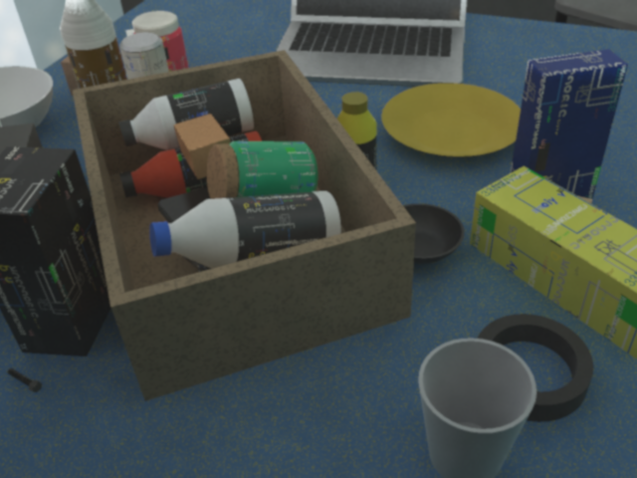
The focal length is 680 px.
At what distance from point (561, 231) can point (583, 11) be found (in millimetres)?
1177

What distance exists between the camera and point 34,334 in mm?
636

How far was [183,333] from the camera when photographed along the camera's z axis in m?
0.572

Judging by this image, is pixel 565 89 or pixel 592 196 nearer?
pixel 565 89

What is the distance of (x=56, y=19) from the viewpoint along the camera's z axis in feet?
6.498

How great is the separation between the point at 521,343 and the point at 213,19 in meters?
0.886

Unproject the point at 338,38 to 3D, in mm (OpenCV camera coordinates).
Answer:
(35, -338, 1139)

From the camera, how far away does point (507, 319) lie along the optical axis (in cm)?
62.4

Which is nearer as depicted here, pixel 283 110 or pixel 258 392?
pixel 258 392

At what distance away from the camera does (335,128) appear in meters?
0.712

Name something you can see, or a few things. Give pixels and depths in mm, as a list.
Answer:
- plate (452,119): 939 mm
- box (199,141): 734 mm

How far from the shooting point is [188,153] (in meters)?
0.736

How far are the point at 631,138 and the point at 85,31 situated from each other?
2.391 feet

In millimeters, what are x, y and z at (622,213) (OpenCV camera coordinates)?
(353, -29, 769)

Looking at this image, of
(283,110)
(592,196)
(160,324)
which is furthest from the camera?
(283,110)

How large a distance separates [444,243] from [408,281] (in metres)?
0.124

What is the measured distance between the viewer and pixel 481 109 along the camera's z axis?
94.8 cm

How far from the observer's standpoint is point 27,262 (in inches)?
22.59
